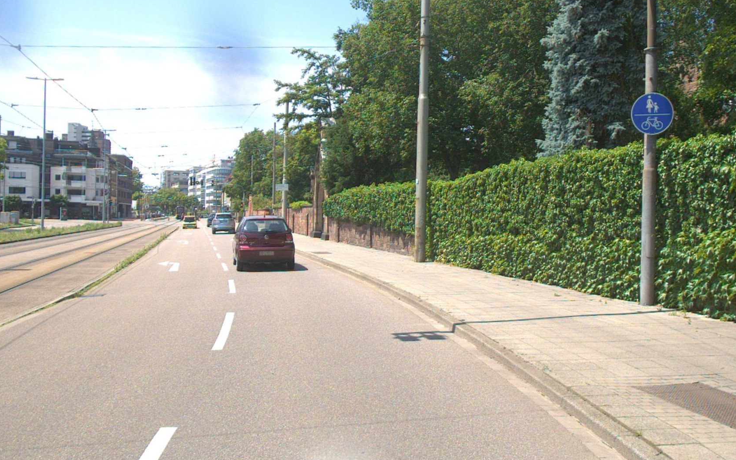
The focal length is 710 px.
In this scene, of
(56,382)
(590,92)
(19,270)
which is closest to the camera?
(56,382)

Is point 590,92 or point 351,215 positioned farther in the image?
point 351,215

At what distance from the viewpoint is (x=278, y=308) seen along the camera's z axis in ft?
38.5

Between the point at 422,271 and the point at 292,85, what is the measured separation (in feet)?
87.9

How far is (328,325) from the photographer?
984cm

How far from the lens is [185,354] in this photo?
25.7 feet

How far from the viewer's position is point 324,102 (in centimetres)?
4304

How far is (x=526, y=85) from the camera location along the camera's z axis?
29.2 m

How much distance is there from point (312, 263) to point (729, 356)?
53.9 ft

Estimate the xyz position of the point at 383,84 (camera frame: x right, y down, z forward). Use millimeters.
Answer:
(787, -6819, 34669)

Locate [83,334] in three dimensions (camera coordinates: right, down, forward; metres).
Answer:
(-3.69, 1.29, 9.16)

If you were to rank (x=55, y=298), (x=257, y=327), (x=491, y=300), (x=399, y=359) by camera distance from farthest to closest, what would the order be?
(x=55, y=298) → (x=491, y=300) → (x=257, y=327) → (x=399, y=359)

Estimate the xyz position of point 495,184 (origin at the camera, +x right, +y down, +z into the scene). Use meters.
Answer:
(2.93, -1.00, 16.32)

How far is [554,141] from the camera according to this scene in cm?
1669

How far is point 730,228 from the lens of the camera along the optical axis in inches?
371

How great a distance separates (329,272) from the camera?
62.9 feet

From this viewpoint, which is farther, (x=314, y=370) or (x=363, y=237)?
(x=363, y=237)

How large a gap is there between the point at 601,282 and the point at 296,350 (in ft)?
21.6

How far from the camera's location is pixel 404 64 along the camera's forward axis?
3226 cm

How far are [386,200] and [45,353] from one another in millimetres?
18391

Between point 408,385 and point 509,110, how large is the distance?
2702 centimetres

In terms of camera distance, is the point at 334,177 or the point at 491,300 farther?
the point at 334,177

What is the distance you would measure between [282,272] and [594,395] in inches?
565
